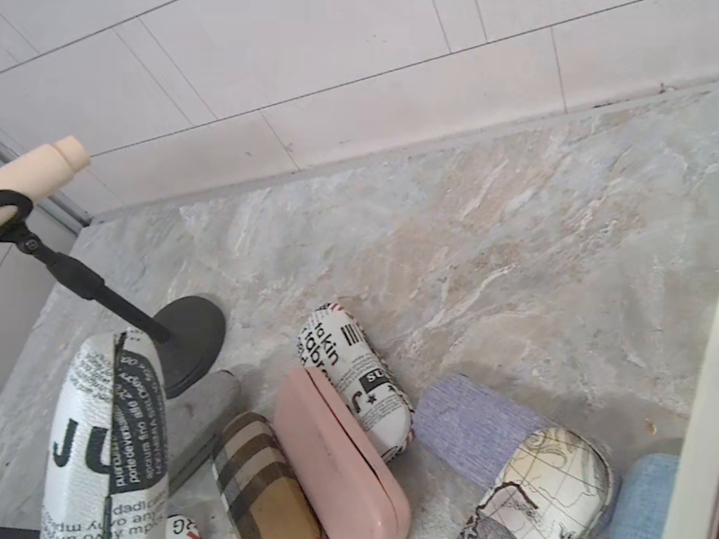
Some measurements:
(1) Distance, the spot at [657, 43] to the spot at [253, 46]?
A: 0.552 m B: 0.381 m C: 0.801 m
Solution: B
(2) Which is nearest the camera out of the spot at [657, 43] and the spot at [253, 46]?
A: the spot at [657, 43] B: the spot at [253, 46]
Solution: A
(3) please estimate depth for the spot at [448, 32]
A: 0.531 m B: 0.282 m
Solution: A
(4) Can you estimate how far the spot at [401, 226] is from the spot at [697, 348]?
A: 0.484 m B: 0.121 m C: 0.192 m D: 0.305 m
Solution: D
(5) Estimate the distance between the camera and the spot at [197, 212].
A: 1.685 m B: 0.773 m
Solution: B
